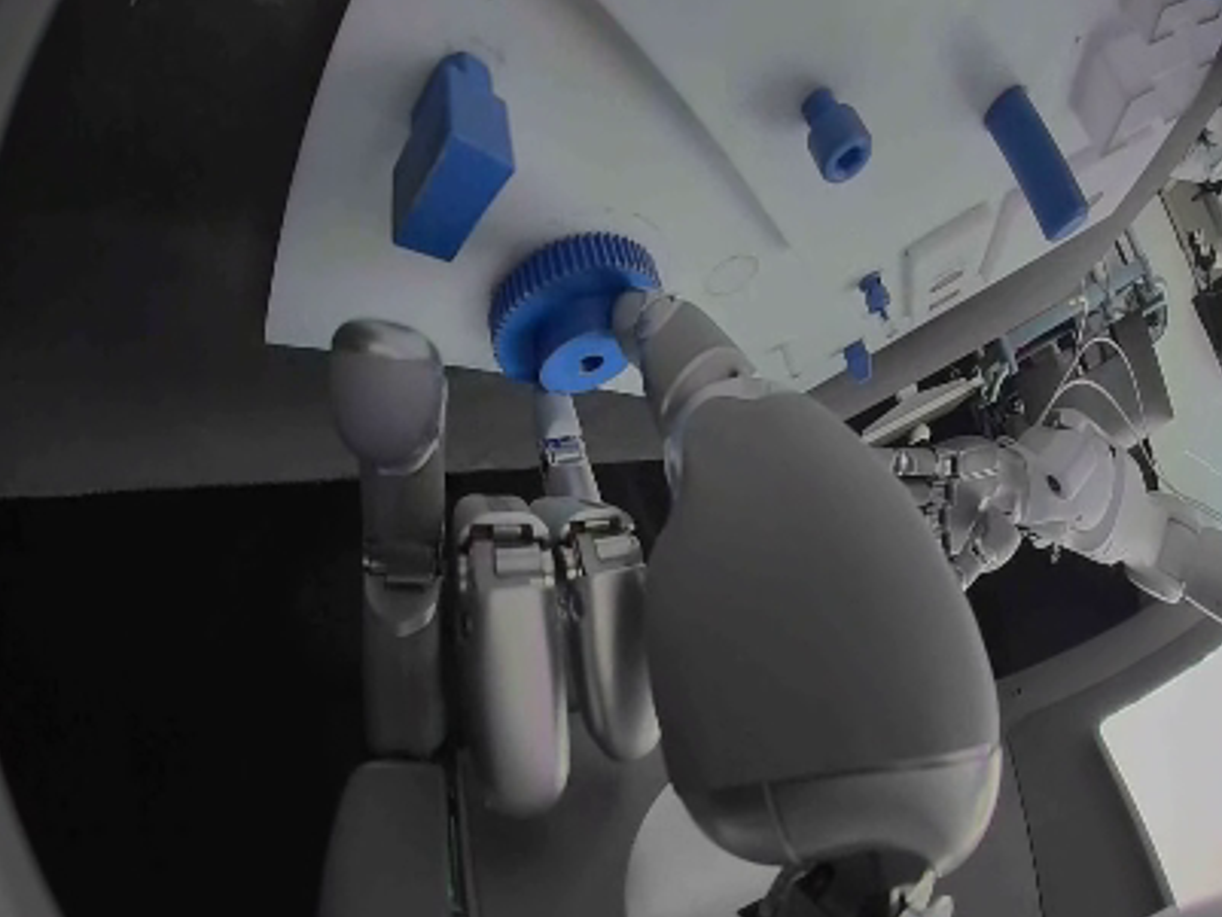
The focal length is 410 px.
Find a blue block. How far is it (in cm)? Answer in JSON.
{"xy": [449, 153], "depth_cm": 4.7}
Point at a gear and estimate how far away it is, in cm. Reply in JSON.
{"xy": [571, 315], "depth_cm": 11.3}
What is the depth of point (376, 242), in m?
0.08
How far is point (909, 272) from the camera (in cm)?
19.8
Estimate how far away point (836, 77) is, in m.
0.07
